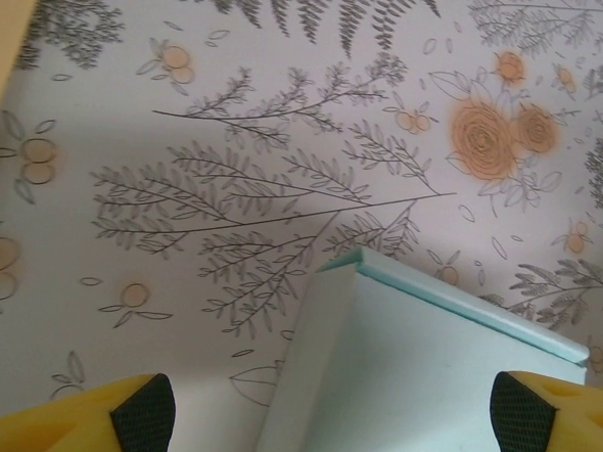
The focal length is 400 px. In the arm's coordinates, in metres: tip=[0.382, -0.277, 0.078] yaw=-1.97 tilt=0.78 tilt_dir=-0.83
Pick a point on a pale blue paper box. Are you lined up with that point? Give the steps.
Pale blue paper box: at (397, 355)
Going straight down, the gripper lands at: (295, 382)
Gap right in the image ≈ 0.028 m
Gap up in the image ≈ 0.008 m
Image right, in the arm's axes = (cos(yaw), sin(yaw)) = (cos(-1.97), sin(-1.97)) = (-0.389, -0.921)
Image up, in the arm's axes = (-sin(yaw), cos(yaw)) = (0.921, -0.389)
Move = gap right · image right + gap up · image up = 0.028 · (-0.389, -0.921) + 0.008 · (0.921, -0.389) = (-0.004, -0.029) m
New position = tip + move = (0.382, -0.277) + (-0.004, -0.029) = (0.378, -0.306) m
Length of the move = √((-0.004)² + (-0.029)²) = 0.029 m
Lined up (within 0.02 m)? 0.029 ≥ 0.02, so no
